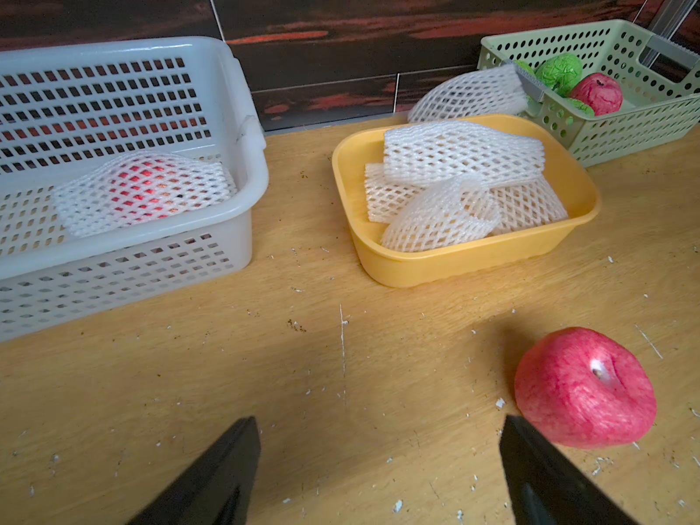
Would turning the camera right reduce the error in centring the red apple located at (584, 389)? Yes
Would pulling the red apple to the right bring it closer to the centre of the photo? No
Is the strip of image to the left of the white basket located at (44, 112) wider than the strip to its right? No
